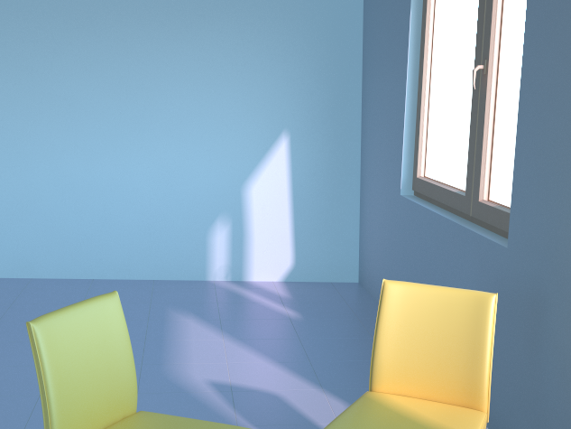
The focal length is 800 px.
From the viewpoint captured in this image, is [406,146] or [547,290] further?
[406,146]

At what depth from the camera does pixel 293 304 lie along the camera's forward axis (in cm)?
475

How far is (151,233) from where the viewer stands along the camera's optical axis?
521cm

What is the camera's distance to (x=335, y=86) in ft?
17.4

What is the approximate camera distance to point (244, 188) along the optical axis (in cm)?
525

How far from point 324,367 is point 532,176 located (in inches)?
56.9

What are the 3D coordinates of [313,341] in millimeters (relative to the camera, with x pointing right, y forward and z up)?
(142, 4055, -646)

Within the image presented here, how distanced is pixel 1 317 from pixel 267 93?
2.16 m

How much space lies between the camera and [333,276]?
17.5ft

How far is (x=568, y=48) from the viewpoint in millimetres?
2468

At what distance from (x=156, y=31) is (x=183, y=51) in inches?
8.4

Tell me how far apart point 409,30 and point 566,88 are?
1857 mm

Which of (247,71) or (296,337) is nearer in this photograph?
(296,337)

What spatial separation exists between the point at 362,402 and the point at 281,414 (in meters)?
0.91

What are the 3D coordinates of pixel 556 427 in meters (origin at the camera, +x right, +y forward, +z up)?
(0.86, 2.51, -0.67)

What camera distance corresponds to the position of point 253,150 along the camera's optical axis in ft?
17.2

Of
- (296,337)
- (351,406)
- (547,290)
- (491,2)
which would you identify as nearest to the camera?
(351,406)

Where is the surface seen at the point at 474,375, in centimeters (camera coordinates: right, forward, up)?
(54, 227, -46)

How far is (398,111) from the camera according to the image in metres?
4.42

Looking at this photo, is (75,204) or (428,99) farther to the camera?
(75,204)

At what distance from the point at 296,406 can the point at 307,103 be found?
8.42 ft

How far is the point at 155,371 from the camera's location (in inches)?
140

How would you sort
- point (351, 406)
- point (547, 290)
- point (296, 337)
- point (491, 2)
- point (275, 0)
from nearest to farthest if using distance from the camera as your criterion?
point (351, 406) < point (547, 290) < point (491, 2) < point (296, 337) < point (275, 0)
